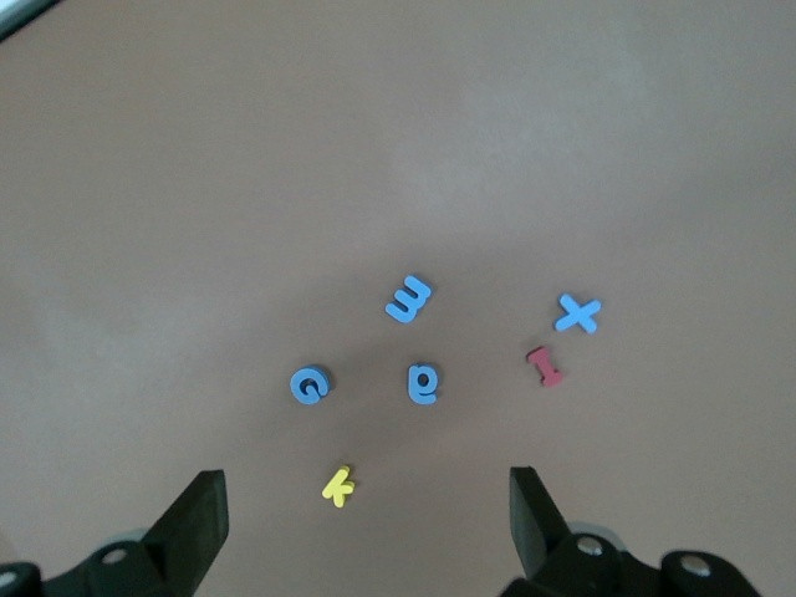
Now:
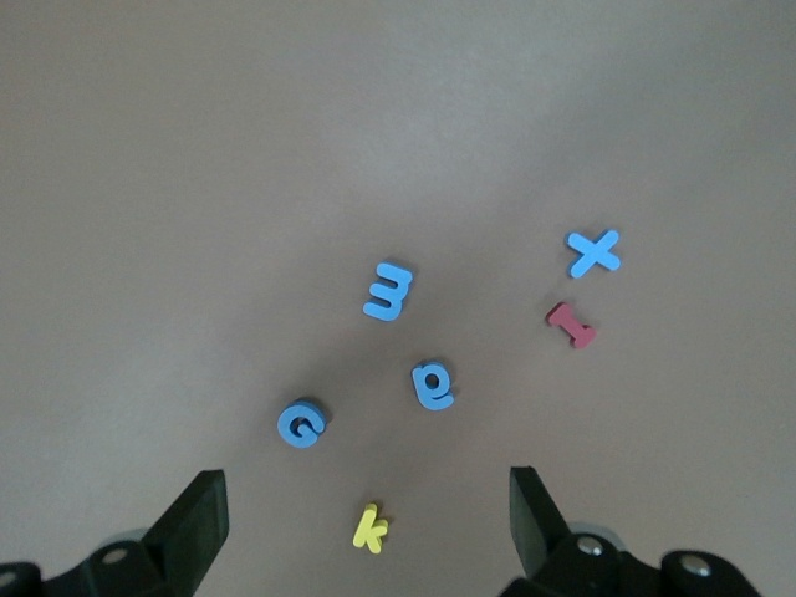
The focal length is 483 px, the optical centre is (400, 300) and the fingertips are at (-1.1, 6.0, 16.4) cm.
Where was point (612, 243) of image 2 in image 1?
[594, 311]
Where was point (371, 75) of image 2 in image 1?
[443, 130]
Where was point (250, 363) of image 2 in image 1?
[283, 325]
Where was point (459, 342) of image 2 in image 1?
[452, 355]
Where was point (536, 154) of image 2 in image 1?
[553, 226]
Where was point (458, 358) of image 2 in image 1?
[448, 368]
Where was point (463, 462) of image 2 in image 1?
[429, 451]
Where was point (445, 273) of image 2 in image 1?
[457, 297]
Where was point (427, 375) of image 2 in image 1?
[420, 374]
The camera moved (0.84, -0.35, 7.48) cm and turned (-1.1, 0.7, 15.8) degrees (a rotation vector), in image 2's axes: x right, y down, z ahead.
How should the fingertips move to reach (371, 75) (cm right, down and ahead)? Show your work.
In image 1: (443, 130)
Lens distortion: small
Corrected for the turn = (443, 130) rotated by (1.1, -0.7, -15.8) degrees = (388, 115)
Disparity in y = 115 - 75 = 40 px
Pixels from centre = 115 - 300 = -185 px
Depth = (focal length × move down - pixels from centre × move ahead) / disparity = (483 × (-0.35) - (-185) × 7.48) / 40 = (-169.05 - (-1383.8)) / 40 = 1214.75 / 40 = 30.4 cm
Right of the camera = (x - centre x) × depth / focal length = (371 - 400) × 30.4 / 483 = -1.8 cm
Down from the camera = (y - centre y) × depth / focal length = (75 - 300) × 30.4 / 483 = -14.2 cm
Offset = (right, down, depth) - fingertips = (-1.8, -14.2, 30.4) - (-1.1, 6.0, 16.4) = (-0.7, -20.2, 14.0) cm
Would the fingertips close on that exact spot? no
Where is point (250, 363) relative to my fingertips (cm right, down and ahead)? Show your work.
In image 1: (283, 325)
Lens distortion: small
Corrected for the turn = (283, 325) rotated by (1.1, -0.7, -15.8) degrees = (287, 348)
Disparity in x = 287 - 250 = 37 px
Pixels from centre = 287 - 400 = -113 px
Depth = (focal length × move right - pixels from centre × move ahead) / disparity = (483 × 0.84 - (-113) × 7.48) / 37 = (405.72 - (-845.24)) / 37 = 1250.96 / 37 = 33.8 cm
Right of the camera = (x - centre x) × depth / focal length = (250 - 400) × 33.8 / 483 = -10.5 cm
Down from the camera = (y - centre y) × depth / focal length = (363 - 300) × 33.8 / 483 = 4.4 cm
Offset = (right, down, depth) - fingertips = (-10.5, 4.4, 33.8) - (-1.1, 6.0, 16.4) = (-9.4, -1.6, 17.4) cm
Would the fingertips close on that exact spot? no
